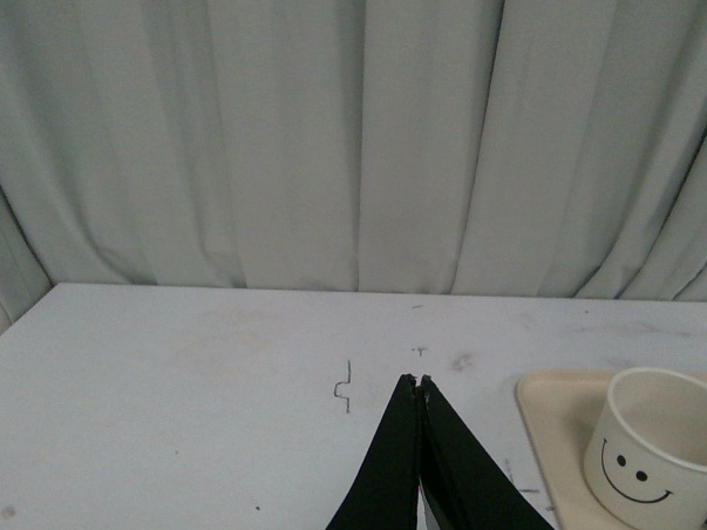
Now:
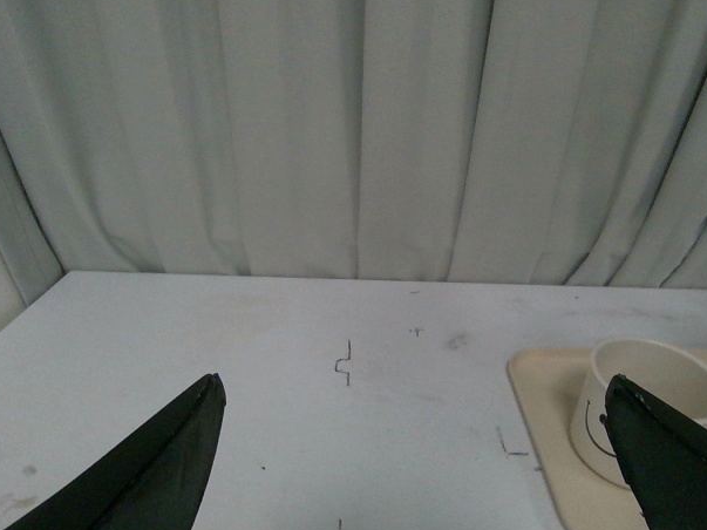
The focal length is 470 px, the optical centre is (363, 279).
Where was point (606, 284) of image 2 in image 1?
[617, 297]
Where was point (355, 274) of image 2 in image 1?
[356, 287]
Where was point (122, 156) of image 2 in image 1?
[108, 166]
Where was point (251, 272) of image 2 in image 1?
[247, 285]
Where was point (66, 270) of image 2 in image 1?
[54, 282]
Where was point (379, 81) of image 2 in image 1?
[380, 88]
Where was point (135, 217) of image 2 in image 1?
[124, 229]
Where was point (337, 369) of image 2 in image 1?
[336, 394]
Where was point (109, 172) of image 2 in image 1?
[95, 183]
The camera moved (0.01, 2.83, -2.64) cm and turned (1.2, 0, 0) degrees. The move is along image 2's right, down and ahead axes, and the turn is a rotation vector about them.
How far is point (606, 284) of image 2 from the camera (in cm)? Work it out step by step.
In image 1: (617, 297)
Lens distortion: small
Corrected for the turn = (617, 297) rotated by (-1.2, 0, 0) degrees = (617, 307)
Disparity in y = 307 - 284 = 23 px
Pixels from centre = 307 - 279 = 28 px
Depth = (focal length · move down - pixels from centre · move ahead) / disparity = (470 · 2.83 - 28 · (-2.64)) / 23 = (1330.1 - (-73.92)) / 23 = 1404.02 / 23 = 61.0 cm
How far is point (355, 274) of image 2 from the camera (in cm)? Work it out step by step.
In image 1: (356, 287)
Lens distortion: small
Corrected for the turn = (356, 287) rotated by (-1.2, 0, 0) degrees = (356, 297)
Disparity in y = 297 - 274 = 23 px
Pixels from centre = 297 - 279 = 18 px
Depth = (focal length · move down - pixels from centre · move ahead) / disparity = (470 · 2.83 - 18 · (-2.64)) / 23 = (1330.1 - (-47.52)) / 23 = 1377.62 / 23 = 59.9 cm
